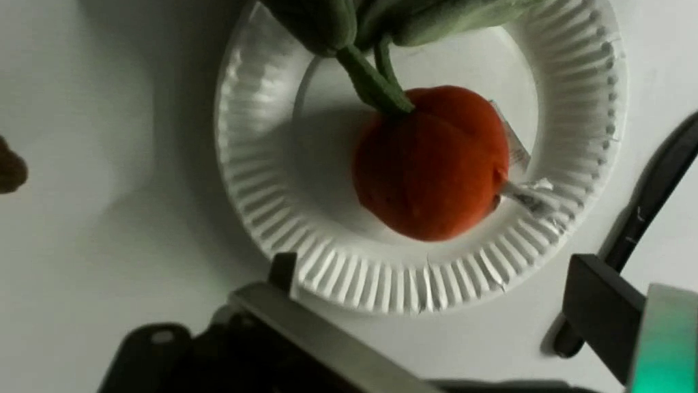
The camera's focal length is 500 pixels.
The distance between the camera and the black knife seen at (x=659, y=184) comes out to 31.2 centimeters.
The distance between the camera and the white paper plate seen at (x=391, y=286) comes out to 30.8 centimeters.
The range offset of the spot at (x=398, y=267) beyond the spot at (x=387, y=369) is 21.8 centimeters.
The segment joining the spot at (x=144, y=249) and the spot at (x=567, y=91) has a length of 25.9 centimeters.
The picture puts the round red toy seen at (x=433, y=163) at a depth of 21.6 centimeters.
Looking through the camera, the spot at (x=592, y=334) is about 14.7 centimeters away.
Looking through the camera, the spot at (x=144, y=249) is about 29.1 centimeters away.
